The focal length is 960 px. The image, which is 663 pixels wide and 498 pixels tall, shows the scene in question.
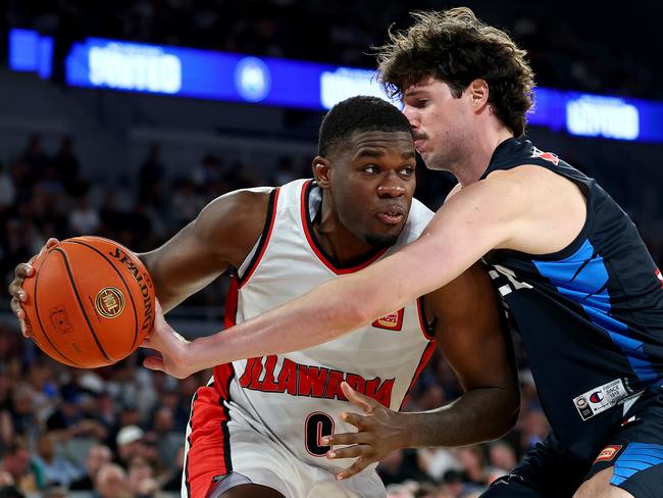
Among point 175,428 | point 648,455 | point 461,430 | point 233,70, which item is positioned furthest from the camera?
point 233,70

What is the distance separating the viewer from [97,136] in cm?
1448

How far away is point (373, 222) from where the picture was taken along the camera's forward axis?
10.6 feet

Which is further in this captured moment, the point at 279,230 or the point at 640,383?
the point at 279,230

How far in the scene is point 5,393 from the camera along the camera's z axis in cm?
804

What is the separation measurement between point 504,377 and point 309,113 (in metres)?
12.3

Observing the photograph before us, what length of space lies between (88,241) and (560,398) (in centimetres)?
160

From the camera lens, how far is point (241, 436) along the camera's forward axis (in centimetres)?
338

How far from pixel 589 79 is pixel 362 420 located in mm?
15429

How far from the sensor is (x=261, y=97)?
1318 centimetres

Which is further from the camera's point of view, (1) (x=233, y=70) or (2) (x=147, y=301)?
(1) (x=233, y=70)

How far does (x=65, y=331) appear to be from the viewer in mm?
3000

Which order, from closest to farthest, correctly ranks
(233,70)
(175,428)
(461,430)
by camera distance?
1. (461,430)
2. (175,428)
3. (233,70)

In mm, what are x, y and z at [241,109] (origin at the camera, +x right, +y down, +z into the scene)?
(-1495, -2306, 15891)

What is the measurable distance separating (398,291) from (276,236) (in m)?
0.89

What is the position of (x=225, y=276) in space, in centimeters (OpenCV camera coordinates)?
(-140, 36, 1270)

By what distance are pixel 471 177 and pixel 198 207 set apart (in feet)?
33.0

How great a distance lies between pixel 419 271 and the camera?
8.62ft

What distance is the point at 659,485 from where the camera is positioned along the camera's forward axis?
2.66 m

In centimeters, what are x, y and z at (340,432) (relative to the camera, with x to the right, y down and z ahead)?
(3, 65, 342)

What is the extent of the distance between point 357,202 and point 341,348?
0.52 meters

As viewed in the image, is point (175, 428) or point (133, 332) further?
point (175, 428)

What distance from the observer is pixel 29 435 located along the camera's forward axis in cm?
771
